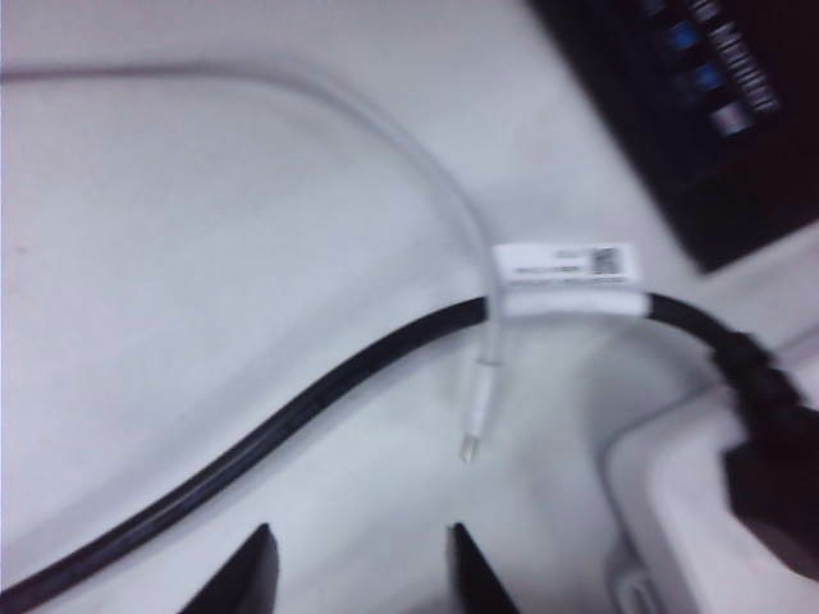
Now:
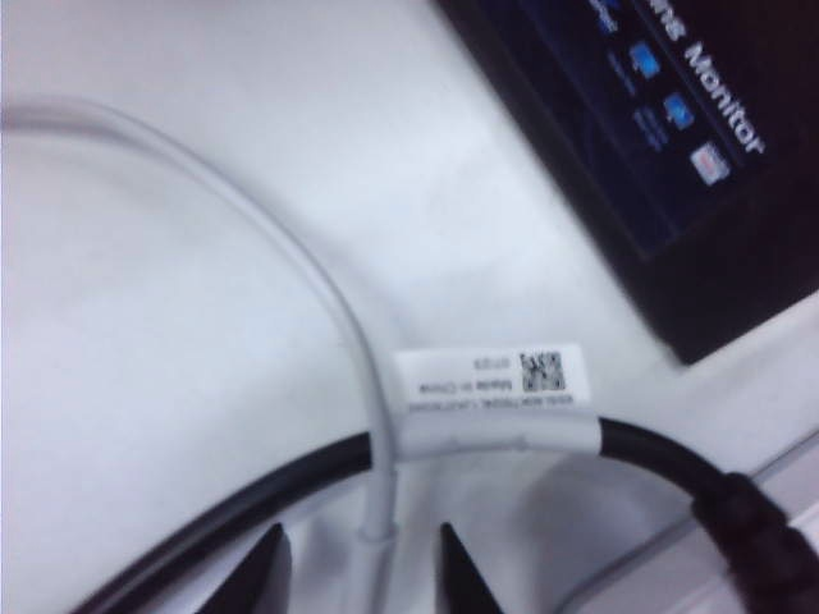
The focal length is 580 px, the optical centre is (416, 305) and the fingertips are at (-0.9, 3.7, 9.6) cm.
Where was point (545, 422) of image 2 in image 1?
[610, 292]
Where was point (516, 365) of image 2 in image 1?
[587, 255]
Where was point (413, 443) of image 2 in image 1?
[516, 305]
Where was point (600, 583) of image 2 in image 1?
[640, 424]
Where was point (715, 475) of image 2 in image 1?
[726, 333]
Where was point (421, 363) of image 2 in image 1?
[517, 253]
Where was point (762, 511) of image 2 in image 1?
[757, 355]
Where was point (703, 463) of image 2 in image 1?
[718, 325]
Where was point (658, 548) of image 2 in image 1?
[683, 401]
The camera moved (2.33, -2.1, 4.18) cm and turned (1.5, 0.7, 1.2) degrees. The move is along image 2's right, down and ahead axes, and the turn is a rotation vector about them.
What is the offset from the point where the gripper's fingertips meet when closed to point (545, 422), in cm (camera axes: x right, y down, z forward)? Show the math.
In image 1: (610, 292)
Lens distortion: small
With the camera's turn undone = (610, 292) rotated by (-1.5, -0.7, -1.2) degrees = (602, 303)
Shift in y = 303 - 422 = -119 px
Pixels from centre = 303 - 305 = -2 px
Depth = (focal length * move down - pixels from centre * move ahead) / shift = (580 * (-2.1) - (-2) * 4.18) / (-119) = (-1218 - (-8.36)) / (-119) = -1209.64 / (-119) = 10.2 cm
Right of the camera = (x - centre x) * depth / focal length = (545 - 416) * 10.2 / 580 = 2.3 cm
Down from the camera = (y - centre y) * depth / focal length = (422 - 305) * 10.2 / 580 = 2.1 cm
From the fingertips = (right, down, depth) - fingertips = (2.3, 2.1, 10.2) - (-0.9, 3.7, 9.6) = (3.2, -1.6, 0.6) cm
Between the fingers? maybe
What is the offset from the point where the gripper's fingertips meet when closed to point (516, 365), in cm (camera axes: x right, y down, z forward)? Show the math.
In image 1: (587, 255)
Lens distortion: small
With the camera's turn undone = (587, 255) rotated by (-1.5, -0.7, -1.2) degrees = (578, 267)
Shift in y = 267 - 365 = -98 px
Pixels from centre = 267 - 305 = -38 px
Depth = (focal length * move down - pixels from centre * move ahead) / shift = (580 * (-2.1) - (-38) * 4.18) / (-98) = (-1218 - (-158.84)) / (-98) = -1059.16 / (-98) = 10.8 cm
Right of the camera = (x - centre x) * depth / focal length = (516 - 416) * 10.8 / 580 = 1.9 cm
Down from the camera = (y - centre y) * depth / focal length = (365 - 305) * 10.8 / 580 = 1.1 cm
From the fingertips = (right, down, depth) - fingertips = (1.9, 1.1, 10.8) - (-0.9, 3.7, 9.6) = (2.8, -2.6, 1.2) cm
Between the fingers? no
